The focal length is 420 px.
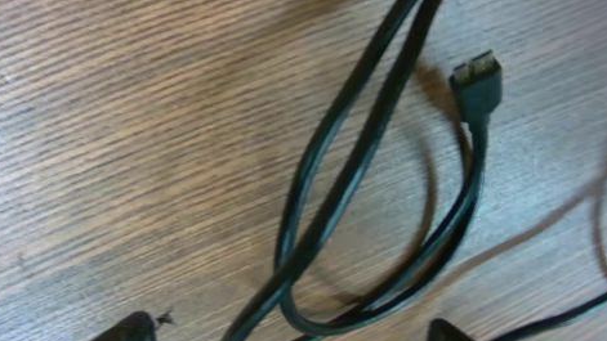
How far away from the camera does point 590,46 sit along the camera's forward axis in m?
0.196

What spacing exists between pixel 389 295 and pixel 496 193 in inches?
2.86

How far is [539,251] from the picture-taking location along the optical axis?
23.1 centimetres

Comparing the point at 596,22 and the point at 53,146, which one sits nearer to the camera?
the point at 53,146

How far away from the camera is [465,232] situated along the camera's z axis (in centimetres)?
20.3

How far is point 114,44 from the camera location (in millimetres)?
135

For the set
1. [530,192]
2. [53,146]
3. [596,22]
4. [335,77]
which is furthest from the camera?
[530,192]

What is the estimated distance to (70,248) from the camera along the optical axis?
0.150 m

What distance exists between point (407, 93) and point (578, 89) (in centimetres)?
9.2

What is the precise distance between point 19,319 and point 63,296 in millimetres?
18

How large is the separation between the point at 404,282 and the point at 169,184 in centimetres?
12.1

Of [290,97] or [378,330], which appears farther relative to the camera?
[378,330]

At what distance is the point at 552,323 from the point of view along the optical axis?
255 millimetres

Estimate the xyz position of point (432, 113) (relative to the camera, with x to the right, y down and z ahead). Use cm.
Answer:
(5.5, -2.4, 18.0)

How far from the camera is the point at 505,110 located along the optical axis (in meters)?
0.192

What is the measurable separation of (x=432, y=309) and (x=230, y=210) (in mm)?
125

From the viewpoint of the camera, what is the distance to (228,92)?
0.151 metres

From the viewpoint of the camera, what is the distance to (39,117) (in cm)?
13.4

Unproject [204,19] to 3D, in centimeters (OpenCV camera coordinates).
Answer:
(-3.3, -5.0, 14.1)

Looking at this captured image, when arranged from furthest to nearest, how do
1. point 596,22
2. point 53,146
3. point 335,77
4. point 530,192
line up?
point 530,192 → point 596,22 → point 335,77 → point 53,146

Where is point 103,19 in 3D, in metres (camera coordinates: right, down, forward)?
(-0.063, -0.047, 0.132)
